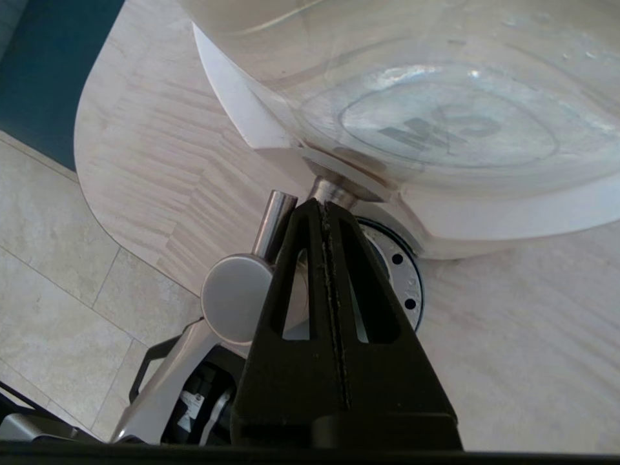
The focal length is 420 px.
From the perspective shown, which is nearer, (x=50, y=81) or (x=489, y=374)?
(x=489, y=374)

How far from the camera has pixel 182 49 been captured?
43.1 cm

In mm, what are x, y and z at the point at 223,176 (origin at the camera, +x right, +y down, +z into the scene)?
(-87, -55, 404)

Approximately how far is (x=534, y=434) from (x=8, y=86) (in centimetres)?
115.7

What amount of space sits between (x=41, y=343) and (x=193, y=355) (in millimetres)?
808

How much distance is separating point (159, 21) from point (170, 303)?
94.8 centimetres

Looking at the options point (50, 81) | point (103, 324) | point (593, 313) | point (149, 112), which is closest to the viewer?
point (593, 313)

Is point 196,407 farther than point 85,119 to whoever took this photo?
Yes

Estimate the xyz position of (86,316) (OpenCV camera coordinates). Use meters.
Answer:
(-0.744, 0.280, 1.318)

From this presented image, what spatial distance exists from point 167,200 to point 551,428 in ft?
1.27

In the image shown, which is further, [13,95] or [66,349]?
[66,349]

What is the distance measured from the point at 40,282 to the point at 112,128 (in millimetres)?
1222

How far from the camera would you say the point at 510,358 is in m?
0.33

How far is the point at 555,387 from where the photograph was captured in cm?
31.7

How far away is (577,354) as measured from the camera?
314 millimetres

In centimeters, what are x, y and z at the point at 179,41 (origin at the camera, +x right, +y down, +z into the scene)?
(-14.1, -20.6, 43.4)

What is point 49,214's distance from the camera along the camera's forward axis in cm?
139.6

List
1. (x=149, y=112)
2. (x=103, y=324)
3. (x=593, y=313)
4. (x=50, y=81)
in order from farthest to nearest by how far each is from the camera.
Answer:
(x=103, y=324) → (x=50, y=81) → (x=149, y=112) → (x=593, y=313)

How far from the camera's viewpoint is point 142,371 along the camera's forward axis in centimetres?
100.0

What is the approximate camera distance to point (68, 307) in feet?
4.40

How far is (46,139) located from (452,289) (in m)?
0.89

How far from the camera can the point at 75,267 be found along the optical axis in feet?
4.42

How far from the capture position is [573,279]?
31.9 cm
